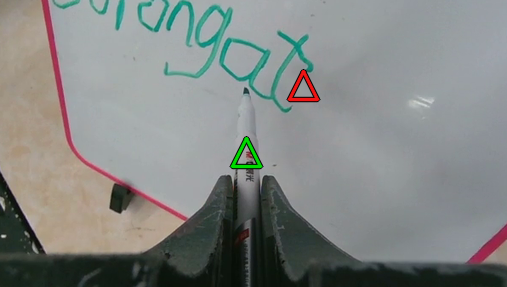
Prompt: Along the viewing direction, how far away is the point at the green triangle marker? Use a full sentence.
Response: The point at the green triangle marker is at a depth of 14.6 cm.

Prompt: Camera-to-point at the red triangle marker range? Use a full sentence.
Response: The point at the red triangle marker is at a depth of 21.5 cm.

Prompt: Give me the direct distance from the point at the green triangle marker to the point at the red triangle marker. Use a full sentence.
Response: The point at the red triangle marker lies at a distance from the point at the green triangle marker of about 8.5 cm.

